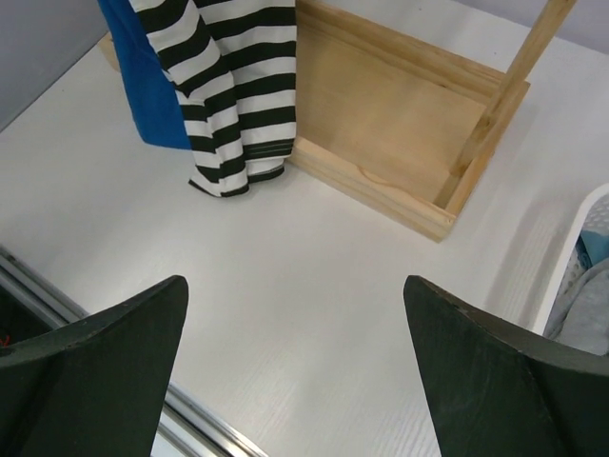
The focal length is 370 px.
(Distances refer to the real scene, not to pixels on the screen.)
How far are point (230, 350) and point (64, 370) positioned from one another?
37.3 centimetres

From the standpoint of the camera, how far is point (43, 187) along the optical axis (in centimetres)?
52.5

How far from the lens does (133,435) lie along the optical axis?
0.101 m

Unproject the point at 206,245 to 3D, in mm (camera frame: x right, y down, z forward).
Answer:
(-126, 17, 476)

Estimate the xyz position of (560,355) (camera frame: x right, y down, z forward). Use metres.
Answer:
(0.052, 0.025, 0.074)

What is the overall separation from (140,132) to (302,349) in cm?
38.1

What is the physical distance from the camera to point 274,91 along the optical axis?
44.4cm

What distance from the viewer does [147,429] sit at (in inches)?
4.34

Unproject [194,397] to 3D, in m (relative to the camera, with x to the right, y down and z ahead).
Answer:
(-0.122, 0.183, 0.410)

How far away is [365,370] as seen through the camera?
0.408m

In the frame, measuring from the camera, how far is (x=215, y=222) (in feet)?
1.598

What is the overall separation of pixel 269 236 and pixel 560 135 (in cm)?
41.8

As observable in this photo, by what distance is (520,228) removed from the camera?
45.8cm

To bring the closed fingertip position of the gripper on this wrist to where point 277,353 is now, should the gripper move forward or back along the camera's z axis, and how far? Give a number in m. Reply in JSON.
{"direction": "forward", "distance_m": 0.272}

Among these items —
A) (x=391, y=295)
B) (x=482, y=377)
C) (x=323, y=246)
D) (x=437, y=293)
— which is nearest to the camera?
(x=482, y=377)

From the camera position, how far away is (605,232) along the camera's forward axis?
16.66 inches

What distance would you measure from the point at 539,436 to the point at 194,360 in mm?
409

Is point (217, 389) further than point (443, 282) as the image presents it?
No

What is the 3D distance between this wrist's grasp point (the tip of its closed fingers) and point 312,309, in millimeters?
297

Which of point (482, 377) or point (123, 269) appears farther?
point (123, 269)

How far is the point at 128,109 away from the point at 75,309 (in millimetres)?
307

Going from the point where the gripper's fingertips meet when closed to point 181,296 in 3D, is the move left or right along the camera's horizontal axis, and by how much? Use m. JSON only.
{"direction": "left", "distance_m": 0.043}

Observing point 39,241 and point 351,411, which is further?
point 39,241

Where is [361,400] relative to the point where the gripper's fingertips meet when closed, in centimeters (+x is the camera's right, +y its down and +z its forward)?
(6.4, 16.1, 24.8)

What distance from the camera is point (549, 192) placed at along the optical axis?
0.473 meters

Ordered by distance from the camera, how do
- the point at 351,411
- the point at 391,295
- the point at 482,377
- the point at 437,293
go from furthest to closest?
the point at 391,295 → the point at 351,411 → the point at 437,293 → the point at 482,377

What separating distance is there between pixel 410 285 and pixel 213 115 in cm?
36.3
